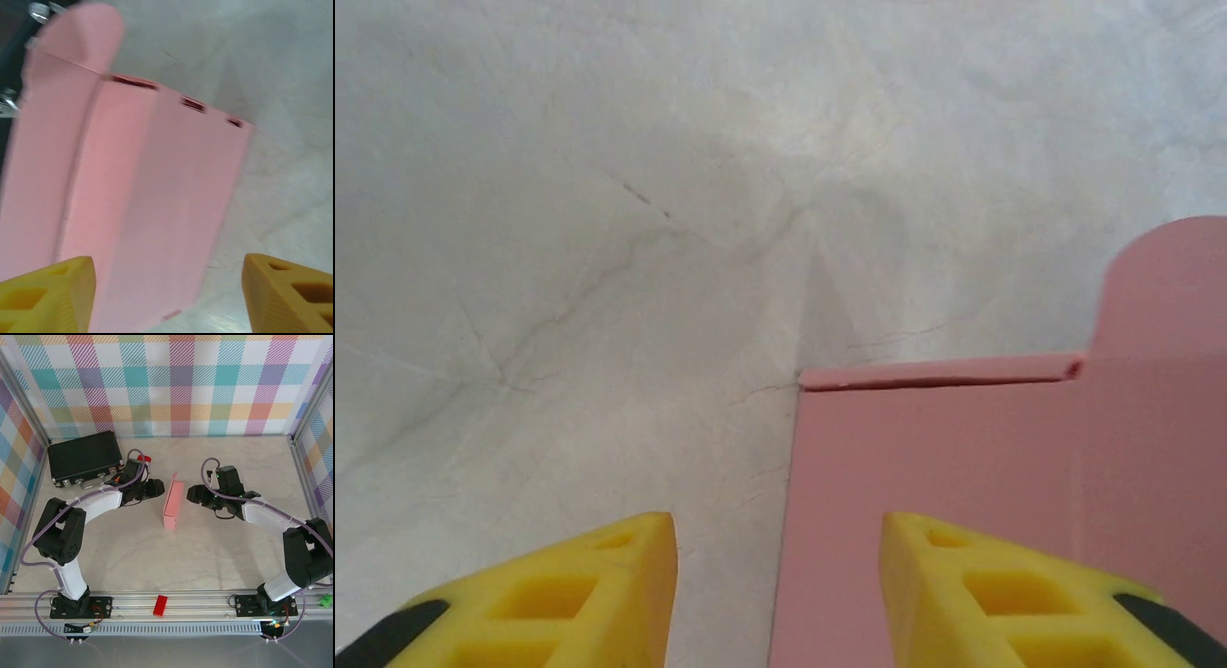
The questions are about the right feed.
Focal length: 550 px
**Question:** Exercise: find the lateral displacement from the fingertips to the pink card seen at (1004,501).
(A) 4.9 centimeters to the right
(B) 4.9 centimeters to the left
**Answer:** (A) 4.9 centimeters to the right

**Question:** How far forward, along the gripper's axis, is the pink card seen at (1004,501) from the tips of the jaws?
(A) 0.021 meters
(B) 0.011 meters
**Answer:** (A) 0.021 meters

